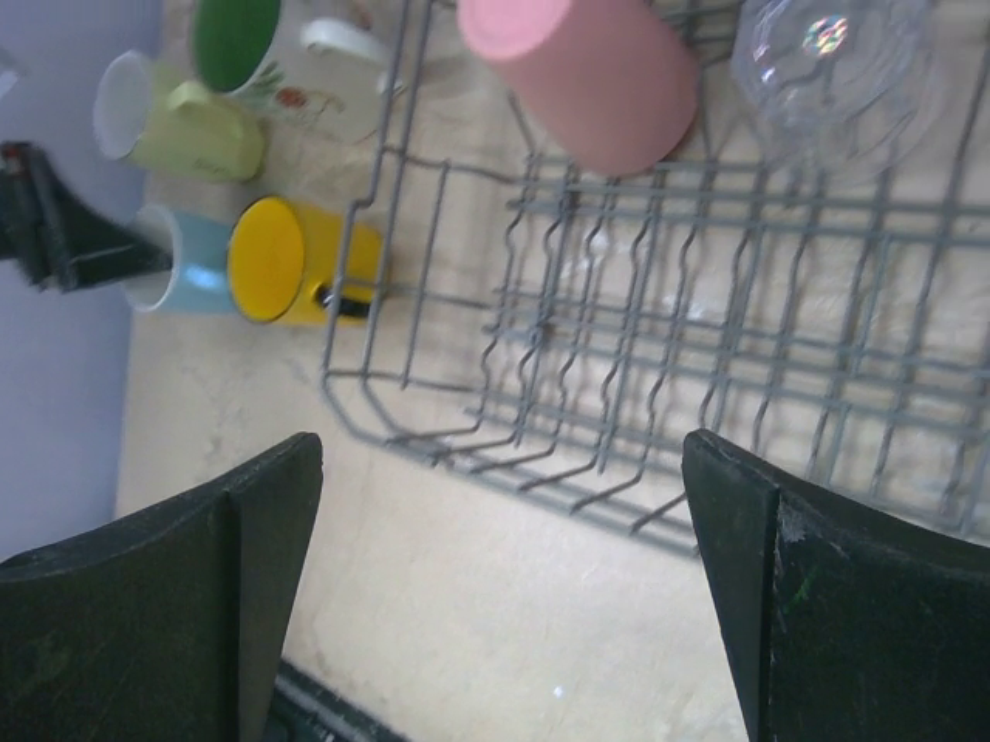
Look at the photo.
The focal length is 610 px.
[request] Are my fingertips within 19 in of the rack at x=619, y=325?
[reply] yes
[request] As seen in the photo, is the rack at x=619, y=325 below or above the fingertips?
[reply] above
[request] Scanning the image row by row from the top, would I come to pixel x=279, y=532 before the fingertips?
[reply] no
